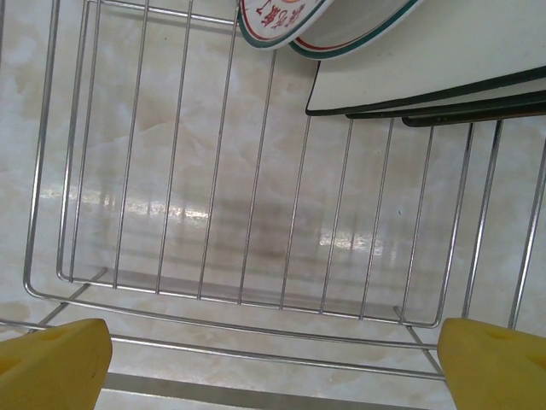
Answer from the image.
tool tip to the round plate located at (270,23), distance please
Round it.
Approximately 0.18 m
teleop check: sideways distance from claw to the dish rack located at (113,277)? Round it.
Left: 0.13 m
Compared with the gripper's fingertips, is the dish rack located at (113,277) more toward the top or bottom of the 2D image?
Top
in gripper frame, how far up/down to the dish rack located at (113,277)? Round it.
Down: 0.09 m
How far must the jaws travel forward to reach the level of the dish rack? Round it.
Approximately 0.14 m
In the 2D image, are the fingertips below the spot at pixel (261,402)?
No
